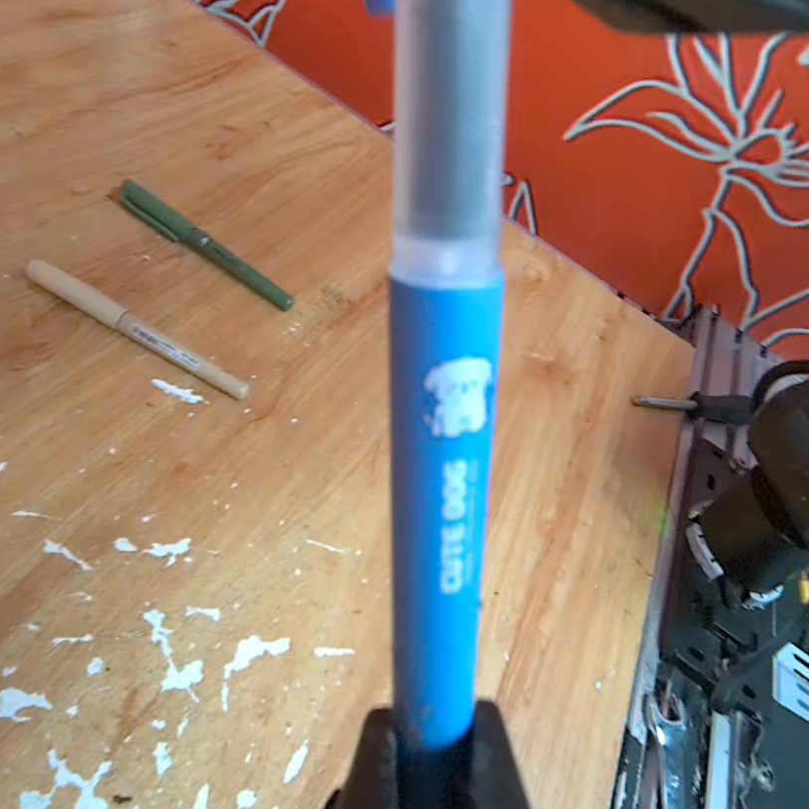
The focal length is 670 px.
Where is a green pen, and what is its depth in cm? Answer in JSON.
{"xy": [206, 247], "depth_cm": 44.6}
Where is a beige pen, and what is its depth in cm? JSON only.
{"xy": [140, 329], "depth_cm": 37.8}
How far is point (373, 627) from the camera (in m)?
0.33
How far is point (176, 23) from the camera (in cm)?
64.0
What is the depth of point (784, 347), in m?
0.69
